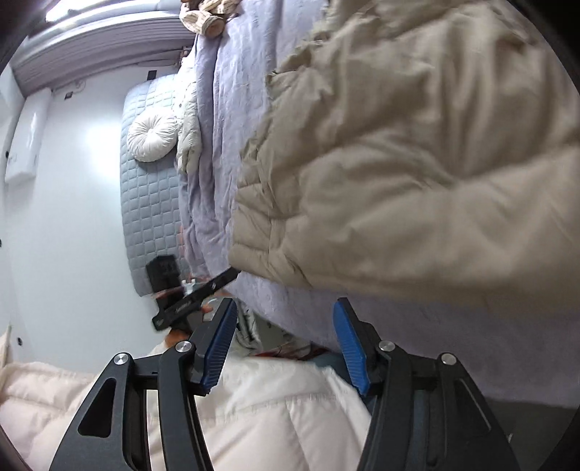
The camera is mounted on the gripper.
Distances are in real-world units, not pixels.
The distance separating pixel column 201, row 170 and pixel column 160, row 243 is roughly 0.79 meters.
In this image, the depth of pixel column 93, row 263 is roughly 1.24 meters.
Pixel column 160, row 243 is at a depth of 1.37 meters.
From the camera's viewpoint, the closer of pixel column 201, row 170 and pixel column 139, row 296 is pixel column 201, row 170.
